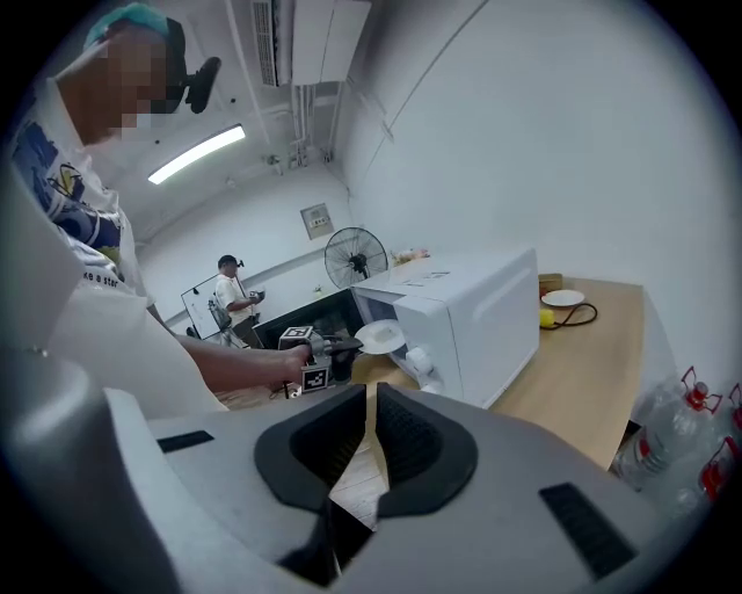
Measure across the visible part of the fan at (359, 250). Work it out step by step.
Real size ≈ 63.9 cm
Opposite edges: (325, 266), (380, 242)
Size in the image = sqrt((380 - 325)^2 + (266 - 242)^2) = 60 px
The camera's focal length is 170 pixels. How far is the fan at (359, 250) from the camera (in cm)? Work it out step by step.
Distance from the camera = focal length * real size / size in the image = 170 * 63.9 / 60 = 181.1 cm
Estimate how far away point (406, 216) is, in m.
1.619
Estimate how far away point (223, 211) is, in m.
2.254
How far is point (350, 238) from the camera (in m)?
1.844
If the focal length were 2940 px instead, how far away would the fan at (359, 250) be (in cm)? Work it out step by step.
Distance from the camera = focal length * real size / size in the image = 2940 * 63.9 / 60 = 3131.1 cm
